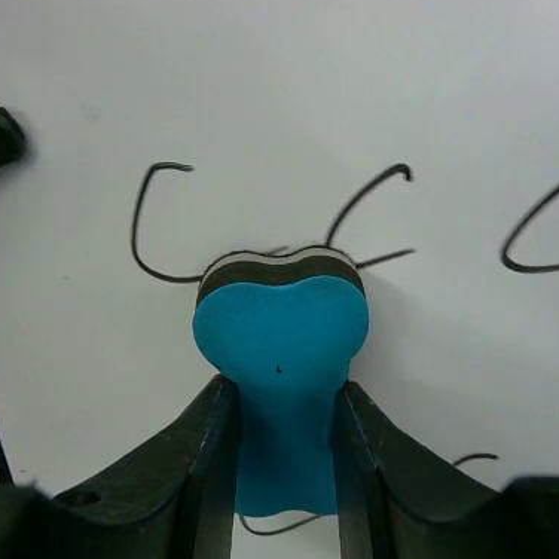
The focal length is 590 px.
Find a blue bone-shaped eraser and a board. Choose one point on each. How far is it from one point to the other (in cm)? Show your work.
Blue bone-shaped eraser: pixel (280, 339), depth ≈ 13.2 cm
Board: pixel (531, 89), depth ≈ 12.9 cm
Offset across the image ≈ 7.9 cm
Depth offset = 13.2 - 12.9 = 0.3 cm
Straight-line distance = √(offset across the image² + depth offset²) = √(7.9² + 0.3²) = 7.9 cm
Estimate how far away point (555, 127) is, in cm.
13.2
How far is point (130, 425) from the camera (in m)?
0.18
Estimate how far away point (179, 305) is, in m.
0.15
